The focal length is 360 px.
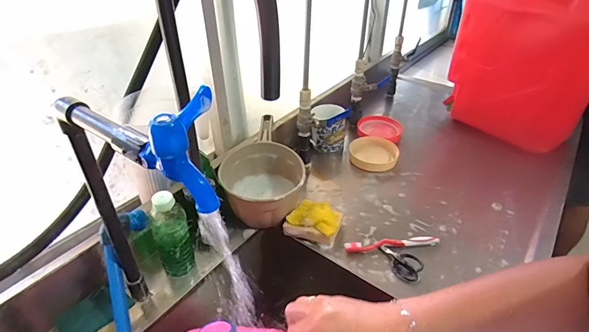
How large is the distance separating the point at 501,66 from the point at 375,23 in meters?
0.455

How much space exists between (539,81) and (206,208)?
3.101 ft

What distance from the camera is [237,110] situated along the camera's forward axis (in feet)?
2.821

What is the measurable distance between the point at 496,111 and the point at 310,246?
64.5cm

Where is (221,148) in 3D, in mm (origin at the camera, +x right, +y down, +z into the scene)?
(-179, -42, 868)

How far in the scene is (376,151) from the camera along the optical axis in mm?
940

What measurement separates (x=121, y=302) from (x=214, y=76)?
0.471m

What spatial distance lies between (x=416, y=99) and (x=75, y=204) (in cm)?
106.5

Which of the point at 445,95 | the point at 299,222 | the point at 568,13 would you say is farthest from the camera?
the point at 445,95

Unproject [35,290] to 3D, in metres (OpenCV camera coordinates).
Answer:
(-0.393, 0.188, 0.541)

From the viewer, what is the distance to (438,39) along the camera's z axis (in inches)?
67.35

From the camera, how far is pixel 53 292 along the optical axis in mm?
557

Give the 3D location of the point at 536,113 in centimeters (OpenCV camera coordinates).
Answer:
(63.1, -13.7, 93.1)

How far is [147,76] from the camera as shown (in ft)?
2.183

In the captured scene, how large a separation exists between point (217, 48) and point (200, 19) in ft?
0.212

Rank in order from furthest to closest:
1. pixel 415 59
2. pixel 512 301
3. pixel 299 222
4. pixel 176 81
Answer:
1. pixel 415 59
2. pixel 299 222
3. pixel 176 81
4. pixel 512 301

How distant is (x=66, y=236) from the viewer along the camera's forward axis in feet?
2.238

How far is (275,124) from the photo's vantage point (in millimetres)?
865

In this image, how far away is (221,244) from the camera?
1.068 ft

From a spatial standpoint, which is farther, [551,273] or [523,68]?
[523,68]

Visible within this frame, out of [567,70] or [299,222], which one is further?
[567,70]

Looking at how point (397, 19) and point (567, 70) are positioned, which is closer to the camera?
point (567, 70)

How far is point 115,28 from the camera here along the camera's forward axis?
24.51 inches
